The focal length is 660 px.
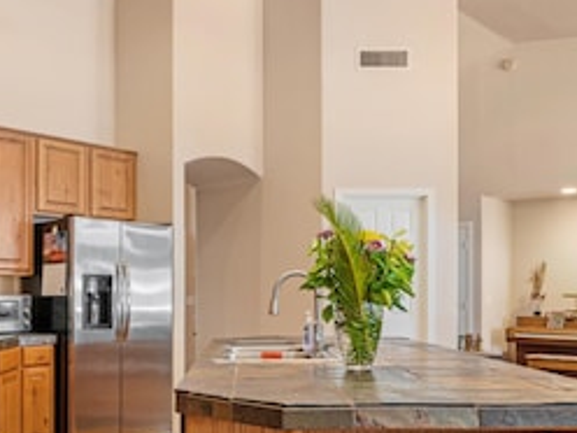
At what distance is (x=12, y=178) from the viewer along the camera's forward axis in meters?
4.70

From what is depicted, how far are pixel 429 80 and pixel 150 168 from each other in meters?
2.42

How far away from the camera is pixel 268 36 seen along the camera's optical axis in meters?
6.06

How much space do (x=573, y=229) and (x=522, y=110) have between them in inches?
63.1

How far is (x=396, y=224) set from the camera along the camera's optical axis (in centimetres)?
566

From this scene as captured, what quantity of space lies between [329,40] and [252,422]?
4.51 metres

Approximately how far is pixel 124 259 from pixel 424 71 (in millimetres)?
2914

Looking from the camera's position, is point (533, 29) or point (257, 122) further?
point (533, 29)

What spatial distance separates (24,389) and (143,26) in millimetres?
3137

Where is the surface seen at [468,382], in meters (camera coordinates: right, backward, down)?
(0.52, -1.93, 0.49)

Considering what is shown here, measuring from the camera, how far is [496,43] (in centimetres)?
759

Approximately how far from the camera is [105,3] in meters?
5.93

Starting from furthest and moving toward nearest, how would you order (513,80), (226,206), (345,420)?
(513,80)
(226,206)
(345,420)

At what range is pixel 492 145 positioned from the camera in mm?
7727

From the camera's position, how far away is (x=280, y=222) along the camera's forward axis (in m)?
5.79

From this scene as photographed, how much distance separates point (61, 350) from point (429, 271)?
297 cm

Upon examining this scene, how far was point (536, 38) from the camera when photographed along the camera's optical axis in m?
7.40

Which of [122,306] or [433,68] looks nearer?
[122,306]

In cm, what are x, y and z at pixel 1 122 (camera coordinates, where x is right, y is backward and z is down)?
(-225, -511, -72)

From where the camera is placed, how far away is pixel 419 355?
2.81 metres

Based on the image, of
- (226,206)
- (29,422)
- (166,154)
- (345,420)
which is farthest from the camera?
(226,206)

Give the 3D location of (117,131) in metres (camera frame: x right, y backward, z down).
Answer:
(-1.51, -5.78, -0.72)
